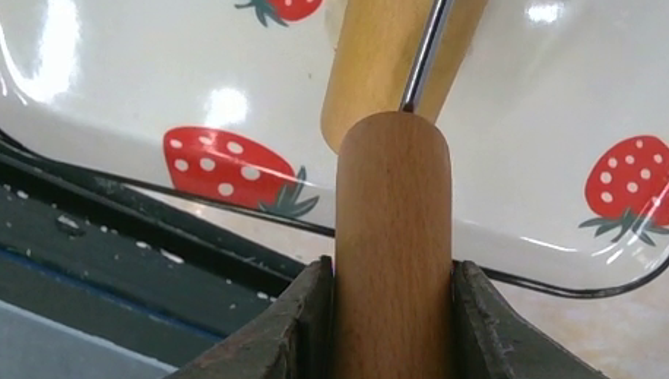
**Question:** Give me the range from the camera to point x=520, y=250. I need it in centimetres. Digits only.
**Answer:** 32.6

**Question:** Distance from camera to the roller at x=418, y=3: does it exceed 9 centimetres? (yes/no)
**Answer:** Yes

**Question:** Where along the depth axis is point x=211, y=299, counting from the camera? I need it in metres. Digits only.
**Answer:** 0.415

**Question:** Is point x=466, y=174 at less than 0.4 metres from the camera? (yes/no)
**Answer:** Yes

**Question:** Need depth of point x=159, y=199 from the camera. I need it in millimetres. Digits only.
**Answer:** 365

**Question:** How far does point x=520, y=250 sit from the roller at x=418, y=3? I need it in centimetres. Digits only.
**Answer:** 19.6

